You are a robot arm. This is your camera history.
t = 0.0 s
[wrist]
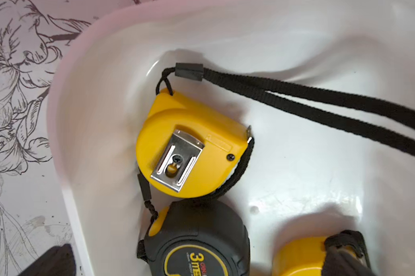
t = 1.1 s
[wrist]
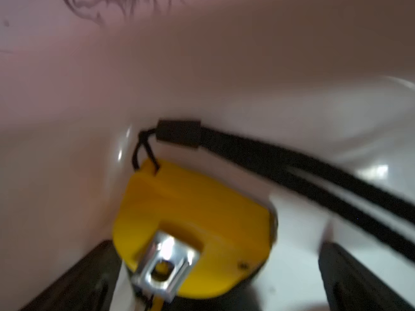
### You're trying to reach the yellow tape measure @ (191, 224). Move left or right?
It's left for the yellow tape measure @ (191, 224).

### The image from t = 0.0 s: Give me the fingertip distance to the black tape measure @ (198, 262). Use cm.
Roughly 6.8 cm.

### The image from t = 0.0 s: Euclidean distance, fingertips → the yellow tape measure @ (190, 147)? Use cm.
Distance is 6.1 cm.

